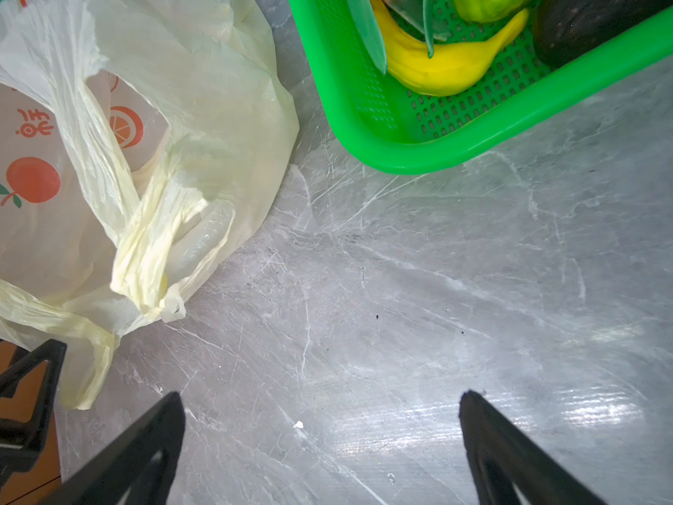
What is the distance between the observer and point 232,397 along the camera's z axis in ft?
1.167

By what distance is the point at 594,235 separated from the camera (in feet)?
0.678

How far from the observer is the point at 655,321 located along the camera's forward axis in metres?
0.194

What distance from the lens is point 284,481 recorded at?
319 millimetres

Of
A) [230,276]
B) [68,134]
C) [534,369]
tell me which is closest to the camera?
[68,134]

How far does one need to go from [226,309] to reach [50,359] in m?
0.166

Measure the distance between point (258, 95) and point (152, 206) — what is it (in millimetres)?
127

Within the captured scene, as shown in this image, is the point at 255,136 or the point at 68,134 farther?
the point at 255,136

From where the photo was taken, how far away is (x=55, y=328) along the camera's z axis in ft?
0.859

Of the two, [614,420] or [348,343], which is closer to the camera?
[614,420]

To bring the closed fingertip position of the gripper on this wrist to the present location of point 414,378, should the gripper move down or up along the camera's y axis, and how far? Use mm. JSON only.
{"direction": "down", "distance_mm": 57}

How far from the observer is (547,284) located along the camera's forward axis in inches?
8.58

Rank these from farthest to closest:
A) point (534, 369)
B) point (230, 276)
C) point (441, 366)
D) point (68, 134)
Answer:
point (230, 276), point (441, 366), point (534, 369), point (68, 134)

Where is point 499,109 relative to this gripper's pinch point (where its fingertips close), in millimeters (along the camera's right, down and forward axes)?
(89, -116, 52)

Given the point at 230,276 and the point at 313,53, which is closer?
the point at 313,53

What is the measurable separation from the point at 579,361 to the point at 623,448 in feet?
0.177

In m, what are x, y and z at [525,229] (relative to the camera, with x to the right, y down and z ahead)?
(0.143, -0.017, 0.224)

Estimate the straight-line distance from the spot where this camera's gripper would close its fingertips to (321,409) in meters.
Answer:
0.230

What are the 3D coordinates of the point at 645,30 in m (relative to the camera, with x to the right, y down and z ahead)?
(0.128, -0.087, 0.122)

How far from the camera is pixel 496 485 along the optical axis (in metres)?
0.083

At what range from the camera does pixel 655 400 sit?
195mm

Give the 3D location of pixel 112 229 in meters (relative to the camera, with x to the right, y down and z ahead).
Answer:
(-0.182, -0.018, 0.220)

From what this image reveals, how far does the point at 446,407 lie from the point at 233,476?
282mm

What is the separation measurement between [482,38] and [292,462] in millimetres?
421

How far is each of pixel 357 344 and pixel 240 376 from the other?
166mm

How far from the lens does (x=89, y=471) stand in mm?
62

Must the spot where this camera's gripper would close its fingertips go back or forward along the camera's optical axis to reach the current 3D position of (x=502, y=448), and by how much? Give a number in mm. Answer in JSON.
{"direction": "back", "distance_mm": 19}
